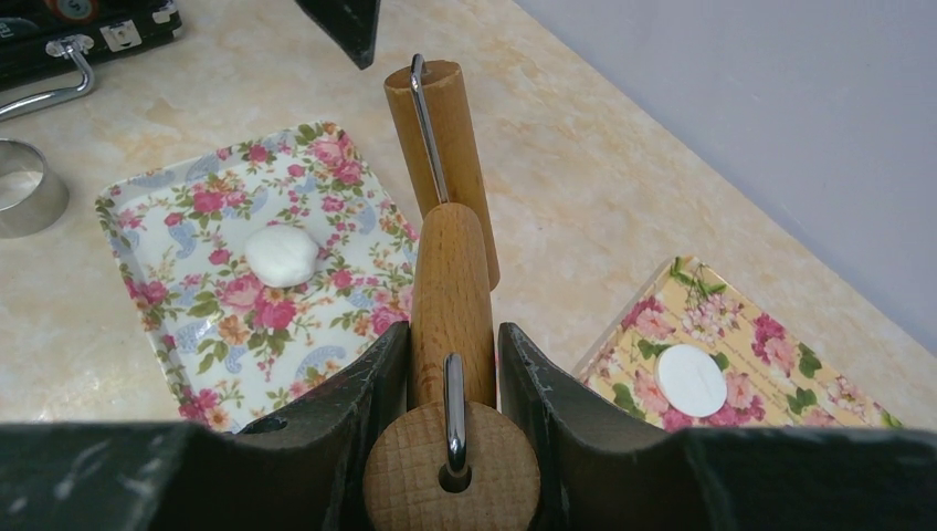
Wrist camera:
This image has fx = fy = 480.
The estimated depth of the wooden roller at 443,85 from the camera is 16.6 centimetres.
In camera coordinates, the rolling pin at 450,467 has a depth of 8.0 centimetres.
The physical width of the white dough at 281,249 comes out to 5.4 centimetres.
The depth of the white dough at 281,249 is 37.6 centimetres.
